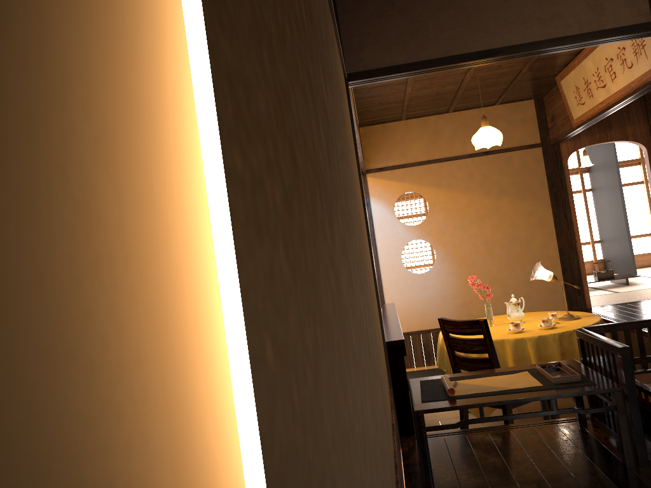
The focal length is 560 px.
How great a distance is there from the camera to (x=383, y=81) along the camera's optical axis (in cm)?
322

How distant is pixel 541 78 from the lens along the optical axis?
5985 millimetres

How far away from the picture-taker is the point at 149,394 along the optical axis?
280mm

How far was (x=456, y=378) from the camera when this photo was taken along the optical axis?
9.51 ft

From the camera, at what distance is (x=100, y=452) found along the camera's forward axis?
226 millimetres

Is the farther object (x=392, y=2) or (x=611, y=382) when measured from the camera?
(x=392, y=2)

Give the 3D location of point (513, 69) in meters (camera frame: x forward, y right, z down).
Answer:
(5.51, 1.84, -1.55)

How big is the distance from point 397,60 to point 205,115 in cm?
114

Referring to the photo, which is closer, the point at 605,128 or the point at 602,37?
the point at 602,37

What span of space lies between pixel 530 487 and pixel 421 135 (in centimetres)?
517

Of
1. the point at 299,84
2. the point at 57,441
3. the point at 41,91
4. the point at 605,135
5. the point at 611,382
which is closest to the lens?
the point at 57,441

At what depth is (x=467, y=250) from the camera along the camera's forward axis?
6.87 meters

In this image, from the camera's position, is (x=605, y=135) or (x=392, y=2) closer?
(x=392, y=2)

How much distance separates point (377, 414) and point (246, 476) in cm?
226

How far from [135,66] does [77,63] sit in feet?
0.24

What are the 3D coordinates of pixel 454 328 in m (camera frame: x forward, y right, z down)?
(3.79, 0.87, 0.68)

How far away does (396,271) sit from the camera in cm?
694

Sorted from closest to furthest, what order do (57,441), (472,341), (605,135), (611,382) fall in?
1. (57,441)
2. (611,382)
3. (472,341)
4. (605,135)

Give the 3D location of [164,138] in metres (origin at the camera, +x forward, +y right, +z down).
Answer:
(0.36, -0.10, -0.06)

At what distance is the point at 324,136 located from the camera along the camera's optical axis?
87 cm

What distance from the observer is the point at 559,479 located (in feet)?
7.69

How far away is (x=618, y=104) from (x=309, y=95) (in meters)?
4.96

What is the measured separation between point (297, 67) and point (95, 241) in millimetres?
416
